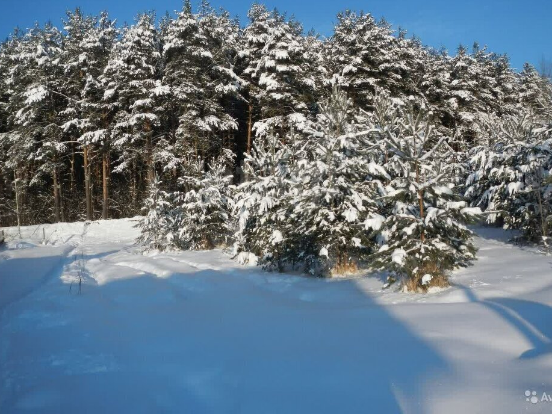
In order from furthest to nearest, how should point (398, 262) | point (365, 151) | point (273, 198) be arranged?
point (273, 198) → point (365, 151) → point (398, 262)

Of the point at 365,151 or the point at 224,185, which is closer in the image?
the point at 365,151

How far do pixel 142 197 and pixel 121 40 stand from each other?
40.8 ft

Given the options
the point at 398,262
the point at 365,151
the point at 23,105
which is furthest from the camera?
the point at 23,105

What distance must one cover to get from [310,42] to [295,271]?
24820 mm

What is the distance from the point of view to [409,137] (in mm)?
8117

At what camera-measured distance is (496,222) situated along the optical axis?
1866 cm

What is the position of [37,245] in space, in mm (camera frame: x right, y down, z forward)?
(-13454, 2195, 21109)

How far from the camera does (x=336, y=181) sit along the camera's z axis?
10.1 metres

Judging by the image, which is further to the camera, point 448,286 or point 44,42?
point 44,42

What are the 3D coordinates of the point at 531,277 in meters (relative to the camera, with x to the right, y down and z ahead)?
(5.30, 1.47, 7.86)

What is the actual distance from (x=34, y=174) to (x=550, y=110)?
116ft

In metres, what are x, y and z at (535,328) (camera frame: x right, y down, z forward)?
(3.48, 1.64, 5.10)

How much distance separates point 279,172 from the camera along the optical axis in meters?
12.9

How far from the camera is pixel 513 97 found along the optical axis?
3757 centimetres

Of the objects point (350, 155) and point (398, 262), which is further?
point (350, 155)

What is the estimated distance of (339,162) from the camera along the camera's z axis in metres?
10.2

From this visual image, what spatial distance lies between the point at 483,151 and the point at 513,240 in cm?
503

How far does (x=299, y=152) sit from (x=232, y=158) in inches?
604

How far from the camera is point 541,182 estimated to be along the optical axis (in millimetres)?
12137

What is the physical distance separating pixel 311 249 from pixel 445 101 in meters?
26.2

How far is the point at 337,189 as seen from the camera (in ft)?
32.7

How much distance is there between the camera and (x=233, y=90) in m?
25.1
